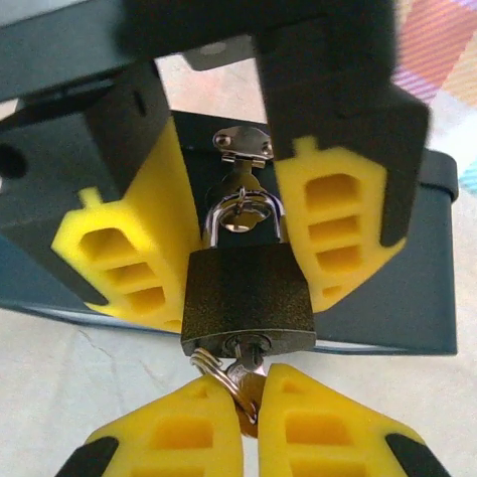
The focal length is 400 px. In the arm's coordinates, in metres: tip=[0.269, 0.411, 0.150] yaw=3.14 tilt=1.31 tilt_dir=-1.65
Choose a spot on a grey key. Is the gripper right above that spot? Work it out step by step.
Grey key: at (250, 375)
Spot straight below the gripper: (249, 391)
Gap right in the picture ≈ -0.002 m
Gap up in the picture ≈ -0.001 m
Picture right, in the arm's axes = (cos(yaw), sin(yaw)) = (cos(3.14), sin(3.14)) = (-1.000, 0.002)
Picture up, in the arm's axes = (-sin(yaw), cos(yaw)) = (-0.002, -1.000)
Move = gap right × picture right + gap up × picture up = -0.002 × (-1.000, 0.002) + (-0.001) × (-0.002, -1.000) = (0.002, 0.001) m
New position = tip + move = (0.269, 0.411) + (0.002, 0.001) = (0.271, 0.412) m
Distance to move = √(0.002² + 0.001²) = 0.002 m
Lined up (within 0.02 m)? 0.002 < 0.02, so yes
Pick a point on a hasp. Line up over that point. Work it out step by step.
Hasp: at (243, 144)
Spot straight below the gripper: (249, 391)
Gap right in the picture ≈ -0.006 m
Gap up in the picture ≈ 0.084 m
Picture right, in the arm's axes = (cos(yaw), sin(yaw)) = (cos(3.14), sin(3.14)) = (-1.000, 0.002)
Picture up, in the arm's axes = (-sin(yaw), cos(yaw)) = (-0.002, -1.000)
Move = gap right × picture right + gap up × picture up = -0.006 × (-1.000, 0.002) + 0.084 × (-0.002, -1.000) = (0.006, -0.084) m
New position = tip + move = (0.269, 0.411) + (0.006, -0.084) = (0.275, 0.327) m
Distance to move = √(0.006² + (-0.084)²) = 0.084 m
Lined up before the move (within 0.02 m)? 0.084 ≥ 0.02, so no
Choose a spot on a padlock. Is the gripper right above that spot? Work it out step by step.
Padlock: at (248, 302)
Spot straight below the gripper: (249, 391)
Gap right in the picture ≈ -0.004 m
Gap up in the picture ≈ 0.014 m
Picture right, in the arm's axes = (cos(yaw), sin(yaw)) = (cos(3.14), sin(3.14)) = (-1.000, 0.002)
Picture up, in the arm's axes = (-sin(yaw), cos(yaw)) = (-0.002, -1.000)
Move = gap right × picture right + gap up × picture up = -0.004 × (-1.000, 0.002) + 0.014 × (-0.002, -1.000) = (0.004, -0.014) m
New position = tip + move = (0.269, 0.411) + (0.004, -0.014) = (0.273, 0.397) m
Distance to move = √(0.004² + (-0.014)²) = 0.015 m
Lined up (within 0.02 m)? 0.015 < 0.02, so yes
